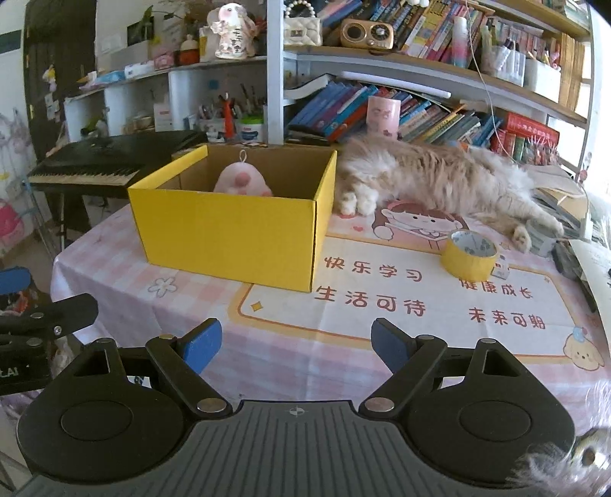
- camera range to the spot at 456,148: 557 millimetres
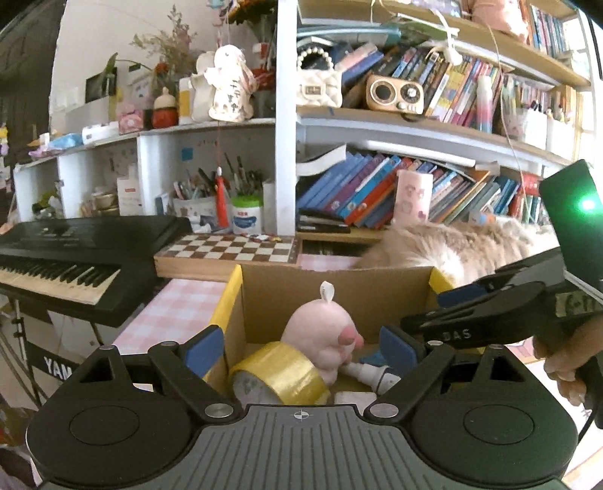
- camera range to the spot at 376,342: 348 millimetres
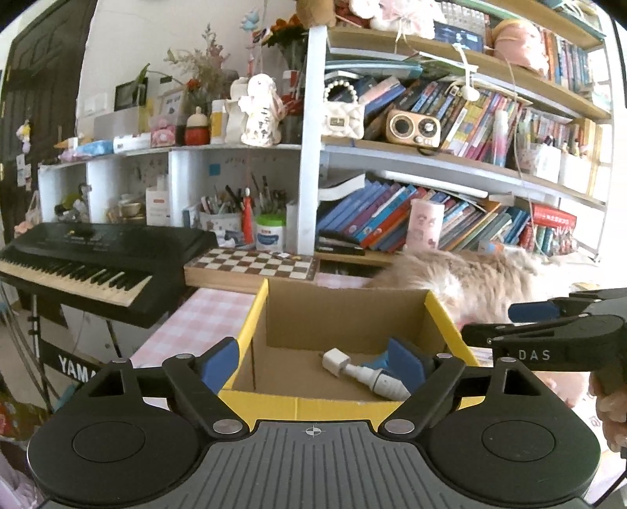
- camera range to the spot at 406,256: 573 millimetres
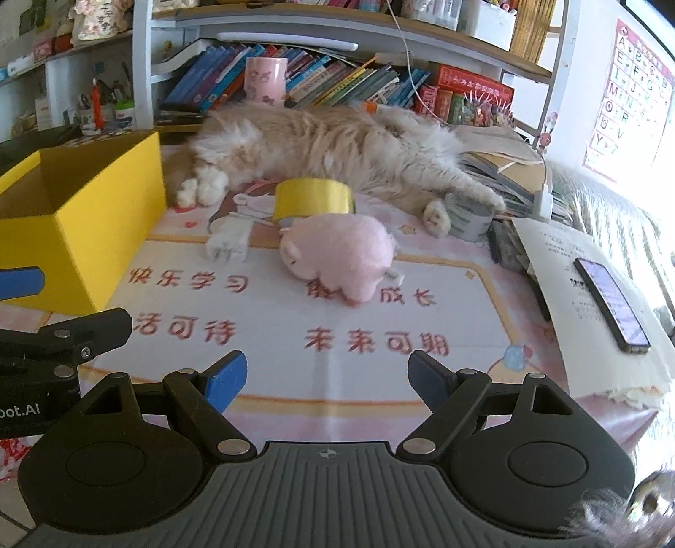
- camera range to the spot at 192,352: 239 millimetres
